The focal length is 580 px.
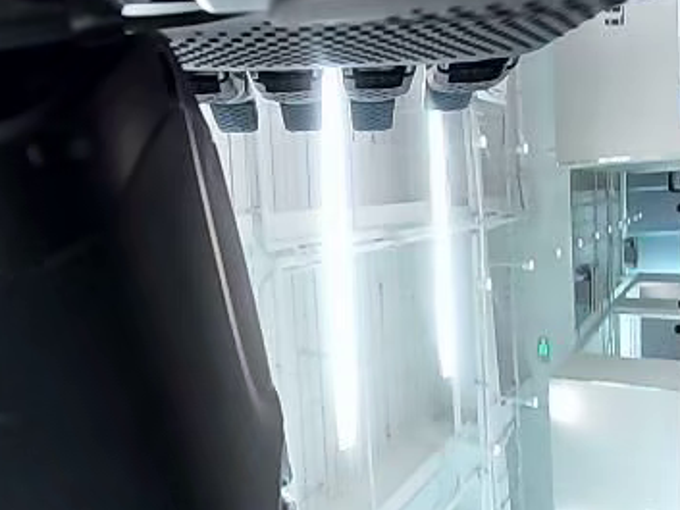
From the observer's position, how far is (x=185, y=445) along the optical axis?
0.06 metres

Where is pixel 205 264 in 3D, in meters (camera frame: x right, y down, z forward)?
(-0.015, 0.001, 0.065)

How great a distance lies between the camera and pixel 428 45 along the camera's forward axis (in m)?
0.09

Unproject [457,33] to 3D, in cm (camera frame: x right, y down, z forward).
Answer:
(1.6, -3.0, 7.9)

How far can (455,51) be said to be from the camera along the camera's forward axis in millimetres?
88

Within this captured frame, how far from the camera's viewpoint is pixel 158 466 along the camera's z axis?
6.2cm

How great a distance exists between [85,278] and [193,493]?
0.03 m

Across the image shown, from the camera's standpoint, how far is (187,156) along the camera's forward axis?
62 millimetres

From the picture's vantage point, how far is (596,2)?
0.06 meters

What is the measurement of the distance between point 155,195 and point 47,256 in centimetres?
1.2

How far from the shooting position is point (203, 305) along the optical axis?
65mm

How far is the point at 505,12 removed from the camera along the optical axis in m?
0.07

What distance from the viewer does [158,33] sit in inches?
2.47

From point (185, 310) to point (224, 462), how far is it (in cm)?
1.8

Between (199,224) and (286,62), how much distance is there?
0.131 ft

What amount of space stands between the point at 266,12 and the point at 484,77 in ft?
0.22

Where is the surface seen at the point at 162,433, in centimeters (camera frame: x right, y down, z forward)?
(-1.9, 1.9, 6.1)
